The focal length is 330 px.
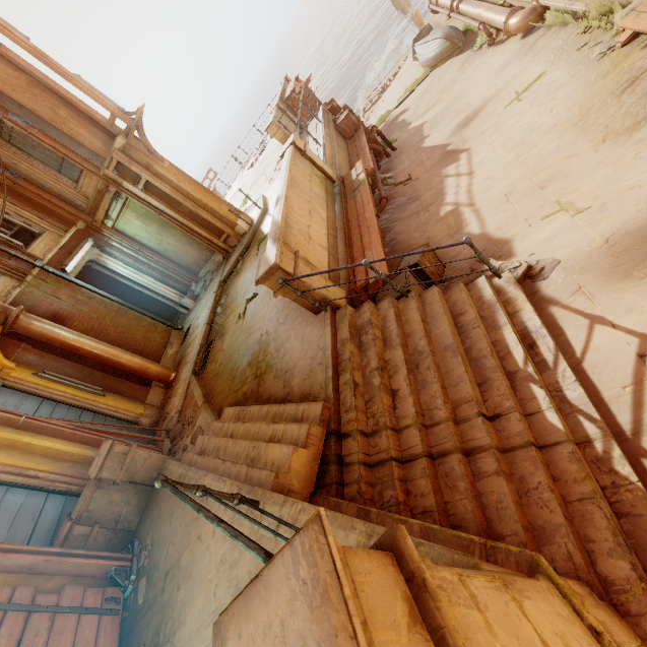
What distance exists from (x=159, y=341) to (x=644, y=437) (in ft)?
38.1

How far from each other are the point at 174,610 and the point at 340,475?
225 centimetres

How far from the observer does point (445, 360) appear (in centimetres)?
416

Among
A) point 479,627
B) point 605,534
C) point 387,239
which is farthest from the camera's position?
point 387,239

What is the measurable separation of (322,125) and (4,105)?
9161 millimetres

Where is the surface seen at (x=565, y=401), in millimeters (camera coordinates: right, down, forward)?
(2579, 833, 3461)

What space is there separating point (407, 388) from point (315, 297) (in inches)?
80.5

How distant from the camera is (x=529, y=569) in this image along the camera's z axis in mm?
1967

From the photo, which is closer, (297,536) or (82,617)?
(297,536)

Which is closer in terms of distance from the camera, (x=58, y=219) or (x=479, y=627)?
(x=479, y=627)

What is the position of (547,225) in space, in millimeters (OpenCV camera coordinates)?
(3530, -1535, 5105)

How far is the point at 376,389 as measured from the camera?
162 inches

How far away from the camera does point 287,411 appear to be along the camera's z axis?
178 inches

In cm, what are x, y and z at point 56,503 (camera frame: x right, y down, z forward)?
(-451, 303, 549)

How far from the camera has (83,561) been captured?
4.40 m

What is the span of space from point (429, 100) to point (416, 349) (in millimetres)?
14659

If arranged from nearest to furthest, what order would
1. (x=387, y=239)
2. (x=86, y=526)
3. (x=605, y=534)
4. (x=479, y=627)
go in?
(x=479, y=627)
(x=605, y=534)
(x=86, y=526)
(x=387, y=239)

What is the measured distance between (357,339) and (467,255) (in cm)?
279

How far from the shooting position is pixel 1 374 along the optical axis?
7.47 m

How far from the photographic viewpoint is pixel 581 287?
13.4 ft

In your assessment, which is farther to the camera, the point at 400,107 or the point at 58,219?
the point at 400,107

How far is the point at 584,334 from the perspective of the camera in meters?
3.78

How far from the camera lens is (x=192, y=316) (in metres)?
12.3
